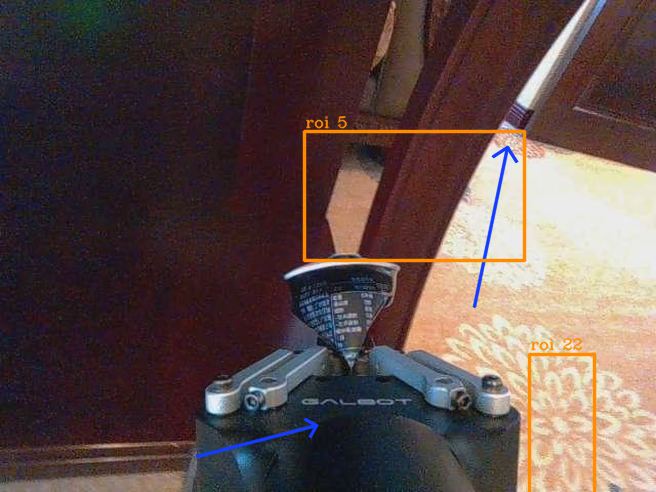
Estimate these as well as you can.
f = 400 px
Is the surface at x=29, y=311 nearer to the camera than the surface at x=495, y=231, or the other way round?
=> The surface at x=29, y=311.
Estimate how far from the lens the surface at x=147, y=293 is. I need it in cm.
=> Estimated at 57.5 centimetres.
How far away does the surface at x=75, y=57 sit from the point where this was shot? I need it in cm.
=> Looks like 55.0 centimetres.
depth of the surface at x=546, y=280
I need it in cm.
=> Close to 96.0 centimetres.
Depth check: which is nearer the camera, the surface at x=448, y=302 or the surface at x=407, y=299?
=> The surface at x=407, y=299.
